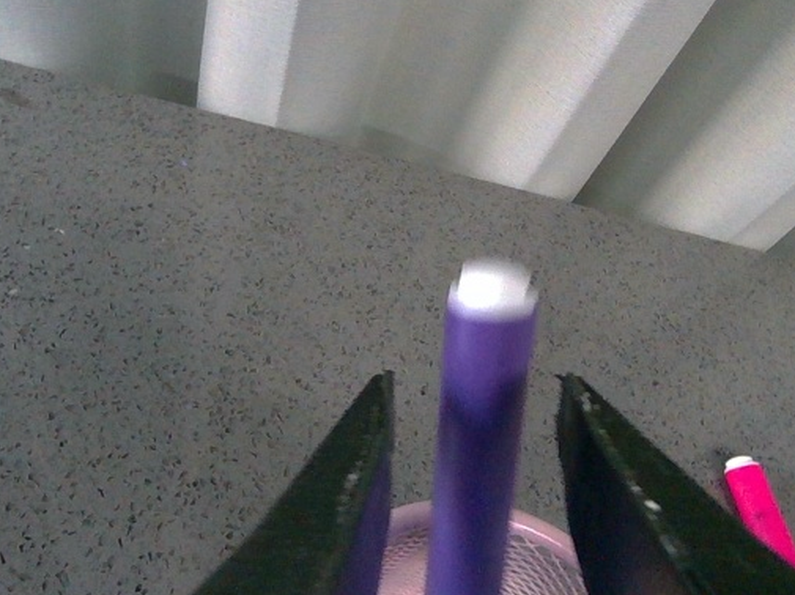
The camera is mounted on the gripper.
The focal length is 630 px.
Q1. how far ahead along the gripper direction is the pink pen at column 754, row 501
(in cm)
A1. 10.5 cm or so.

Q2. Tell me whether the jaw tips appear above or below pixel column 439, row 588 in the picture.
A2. The jaw tips appear above pixel column 439, row 588 in the picture.

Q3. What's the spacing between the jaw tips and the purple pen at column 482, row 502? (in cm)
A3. My estimate: 1.6 cm.

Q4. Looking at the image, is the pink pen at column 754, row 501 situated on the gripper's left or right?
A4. Right, I think.

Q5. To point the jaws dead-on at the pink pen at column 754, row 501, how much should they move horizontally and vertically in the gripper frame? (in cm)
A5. Shift 13.9 cm right and 15.3 cm down.

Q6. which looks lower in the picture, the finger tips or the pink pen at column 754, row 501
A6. In the picture, the pink pen at column 754, row 501 appears lower than the finger tips.

